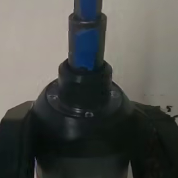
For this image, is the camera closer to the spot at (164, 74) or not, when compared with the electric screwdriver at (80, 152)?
no

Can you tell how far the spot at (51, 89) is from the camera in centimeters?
8.5

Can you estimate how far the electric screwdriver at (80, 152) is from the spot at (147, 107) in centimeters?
2.7

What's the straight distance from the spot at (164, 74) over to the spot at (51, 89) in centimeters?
10.5

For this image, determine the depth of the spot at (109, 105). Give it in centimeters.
8.0

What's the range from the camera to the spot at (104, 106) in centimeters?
7.9

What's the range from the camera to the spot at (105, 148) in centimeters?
7.8

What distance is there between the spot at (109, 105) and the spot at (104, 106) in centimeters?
0.2

